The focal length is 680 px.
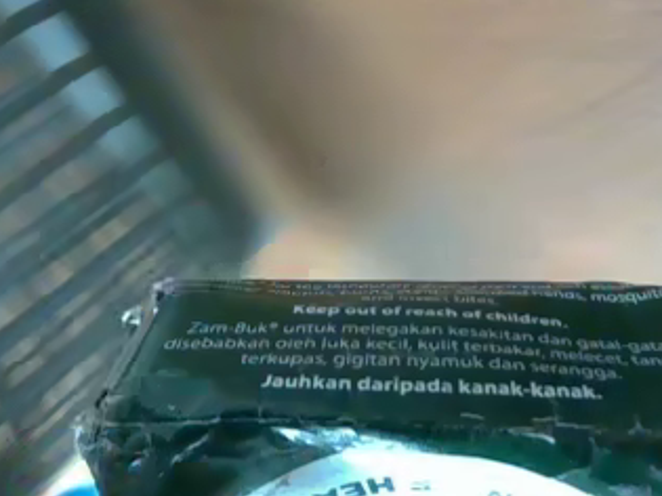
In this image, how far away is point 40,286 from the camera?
0.445 meters

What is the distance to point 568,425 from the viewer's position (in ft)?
0.179

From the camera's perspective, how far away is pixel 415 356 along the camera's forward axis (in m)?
0.063

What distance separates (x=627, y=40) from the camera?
0.135m

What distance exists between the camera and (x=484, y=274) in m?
0.286

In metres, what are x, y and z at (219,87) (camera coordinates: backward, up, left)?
(-0.437, 0.100, 0.068)

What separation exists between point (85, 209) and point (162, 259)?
0.207 feet

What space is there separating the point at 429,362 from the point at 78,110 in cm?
41.2

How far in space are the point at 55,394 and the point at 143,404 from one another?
0.446 meters

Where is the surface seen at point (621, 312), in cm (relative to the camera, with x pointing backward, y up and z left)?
(-6.7, -0.7, -3.0)

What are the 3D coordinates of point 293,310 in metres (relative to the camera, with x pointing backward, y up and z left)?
(-0.069, -0.006, 0.004)

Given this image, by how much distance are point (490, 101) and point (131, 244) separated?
1.085 feet

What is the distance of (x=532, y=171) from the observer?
0.199 m

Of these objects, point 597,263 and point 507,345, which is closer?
point 507,345

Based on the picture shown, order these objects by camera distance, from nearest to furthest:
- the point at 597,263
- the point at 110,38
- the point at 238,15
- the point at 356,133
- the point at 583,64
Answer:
1. the point at 583,64
2. the point at 597,263
3. the point at 356,133
4. the point at 238,15
5. the point at 110,38

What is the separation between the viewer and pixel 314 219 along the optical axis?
47.2 centimetres

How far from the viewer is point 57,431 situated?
47.2cm

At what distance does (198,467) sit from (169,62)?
0.433 meters

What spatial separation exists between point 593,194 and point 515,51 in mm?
44

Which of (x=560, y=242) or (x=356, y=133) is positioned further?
(x=356, y=133)

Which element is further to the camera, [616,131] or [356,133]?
[356,133]

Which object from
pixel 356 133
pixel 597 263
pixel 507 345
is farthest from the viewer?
pixel 356 133

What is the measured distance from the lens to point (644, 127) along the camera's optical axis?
147 millimetres
